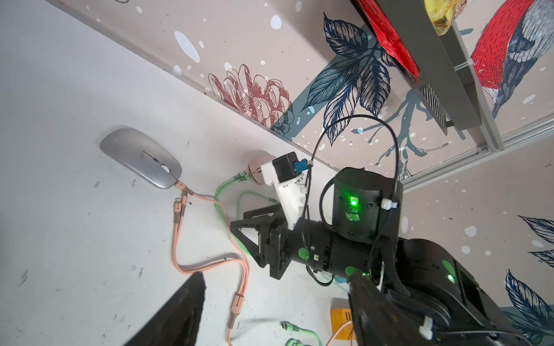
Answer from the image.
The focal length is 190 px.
Q1. Give me the depth of the spot at 222,198. I need it in mm. Roughly is fine. Answer in a sentence.
A1. Measured from the camera, the spot at 222,198 is 372mm away.

Q2. Kindly provide the distance between the spot at 206,32 and the spot at 216,161. I need it in mm. Roughly is fine. Answer in a sentence.
A2. The 3D distance between the spot at 206,32 and the spot at 216,161 comes to 255mm.

Q3. Say the depth of the spot at 398,87. I need it in mm. Roughly is fine. Answer in a sentence.
A3. The camera sees the spot at 398,87 at a depth of 528mm.

Q4. Tell me the distance from the camera to the spot at 216,161. I need it in mm. Roughly is fine. Answer in a sentence.
A4. The camera sees the spot at 216,161 at a depth of 399mm.

Q5. Does the spot at 114,99 appear closer to the camera than the spot at 206,32 in this picture?
A5. yes

Q6. The spot at 114,136 is how far from the camera in mm? Roughly is fine. Answer in a sentence.
A6. From the viewpoint of this photo, the spot at 114,136 is 286mm away.

Q7. How much distance separates the camera from the spot at 409,264 in mm? Roughly is fine. Answer in a sentence.
A7. The z-distance from the camera to the spot at 409,264 is 200mm.

Q8. dist the spot at 409,264 to the spot at 114,99 in mm? Roughly is fine. Answer in a sentence.
A8. In the real scene, the spot at 409,264 and the spot at 114,99 are separated by 468mm, point to point.

